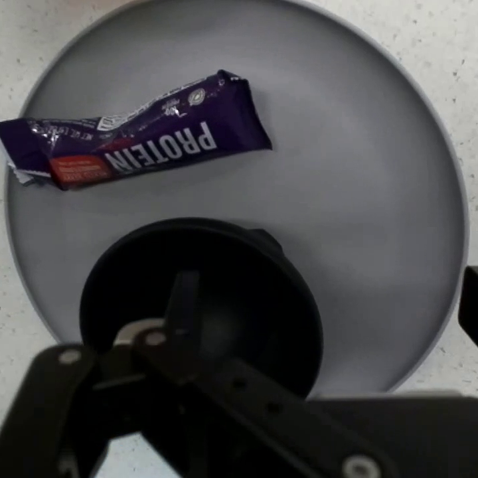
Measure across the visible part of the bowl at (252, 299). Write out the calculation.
True size: about 11.1 cm
Opposite edges: (91, 271), (320, 321)
Apparent size = sqrt((320 - 91)^2 + (321 - 271)^2) = 234 px
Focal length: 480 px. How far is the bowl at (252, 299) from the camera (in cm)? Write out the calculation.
Depth = focal length * true size / apparent size = 480 * 11.1 / 234 = 22.8 cm
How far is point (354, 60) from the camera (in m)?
0.24
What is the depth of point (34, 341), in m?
0.35
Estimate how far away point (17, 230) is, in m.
0.31
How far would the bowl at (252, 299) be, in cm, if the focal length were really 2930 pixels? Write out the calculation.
Depth = focal length * true size / apparent size = 2930 * 11.1 / 234 = 139.0 cm
